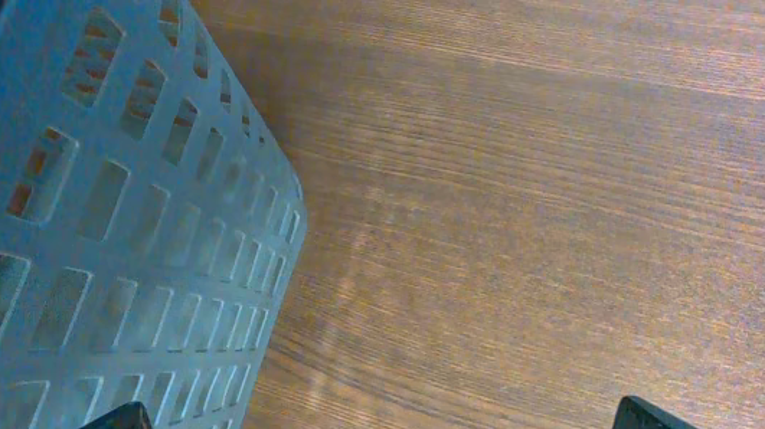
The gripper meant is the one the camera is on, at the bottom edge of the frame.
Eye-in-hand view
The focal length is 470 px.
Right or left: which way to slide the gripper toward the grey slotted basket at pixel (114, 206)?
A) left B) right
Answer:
A
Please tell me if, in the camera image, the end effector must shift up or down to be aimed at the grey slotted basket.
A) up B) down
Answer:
A
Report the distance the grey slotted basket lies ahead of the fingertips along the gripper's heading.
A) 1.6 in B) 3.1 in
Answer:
B
